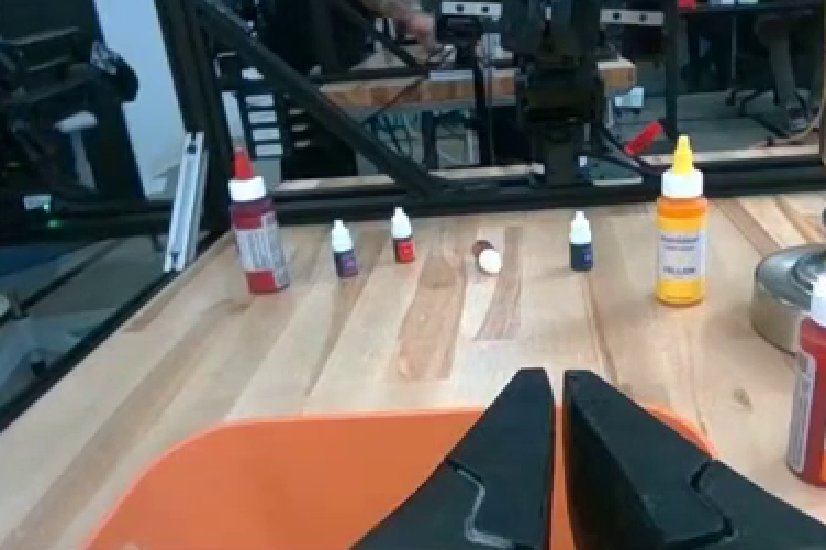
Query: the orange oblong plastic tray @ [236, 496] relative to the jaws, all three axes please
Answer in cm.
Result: About 11.3 cm left, 11.8 cm down and 13.6 cm forward.
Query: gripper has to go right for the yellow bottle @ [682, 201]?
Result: yes
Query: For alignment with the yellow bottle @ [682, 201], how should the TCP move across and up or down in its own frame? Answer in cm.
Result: The sideways and vertical offset from the gripper's axis to the yellow bottle @ [682, 201] is 11.4 cm right and 6.1 cm down.
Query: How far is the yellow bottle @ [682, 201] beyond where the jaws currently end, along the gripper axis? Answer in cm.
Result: Roughly 38.5 cm ahead of the tips.
